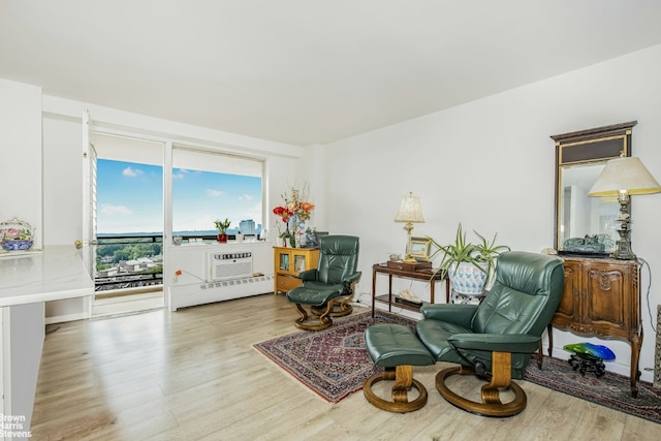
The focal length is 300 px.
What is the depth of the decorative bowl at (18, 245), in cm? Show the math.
Edge pixels: (0, 245), (33, 243)
Real size: about 29.7 cm
Size in pixels = sqrt((33 - 0)^2 + (245 - 243)^2) = 33 px
Depth = focal length * real size / size in pixels = 300 * 29.7 / 33 = 270.0 cm
